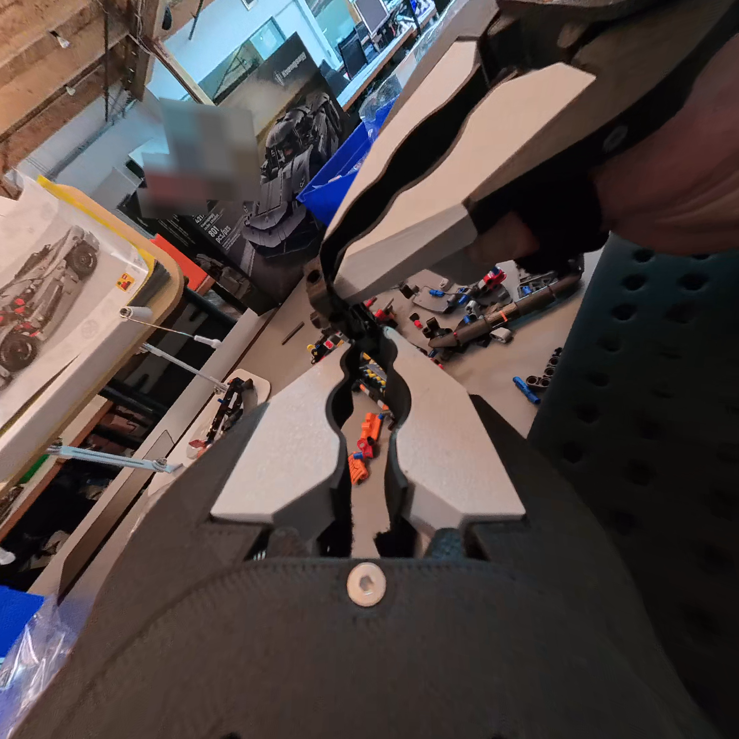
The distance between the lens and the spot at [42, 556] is 182.9 cm.
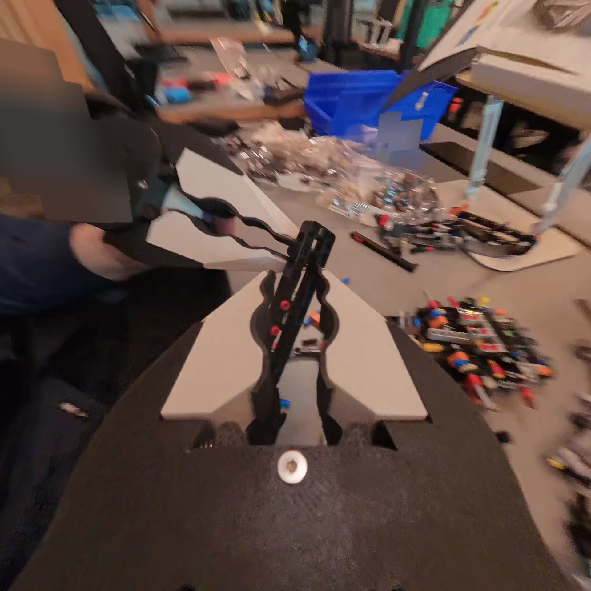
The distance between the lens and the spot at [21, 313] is 28.7 cm.
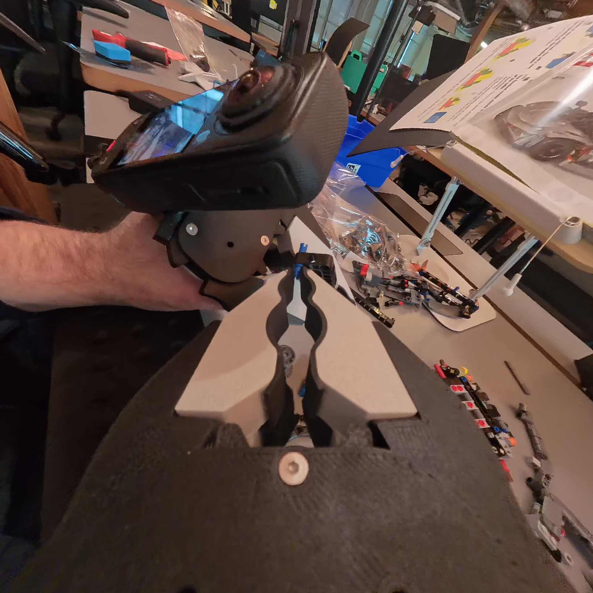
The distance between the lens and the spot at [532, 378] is 35.6 cm.
